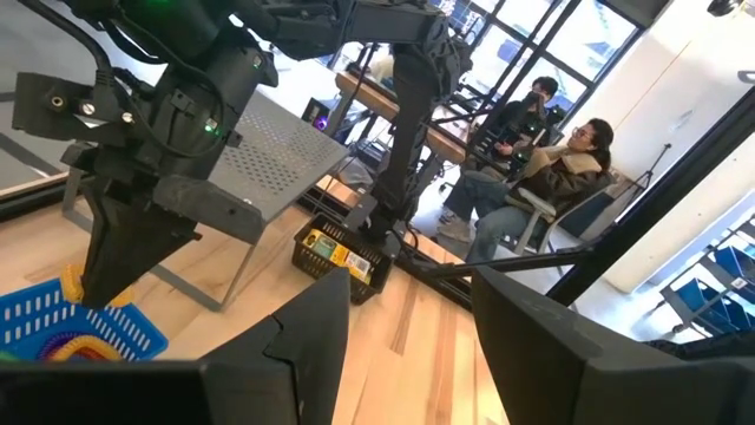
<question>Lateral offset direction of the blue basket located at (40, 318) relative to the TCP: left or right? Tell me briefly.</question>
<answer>I'd say left.</answer>
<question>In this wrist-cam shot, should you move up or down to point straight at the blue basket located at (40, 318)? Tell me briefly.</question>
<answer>Down, in the image.</answer>
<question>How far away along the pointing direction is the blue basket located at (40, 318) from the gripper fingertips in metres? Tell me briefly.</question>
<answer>About 0.191 m, forward only.</answer>
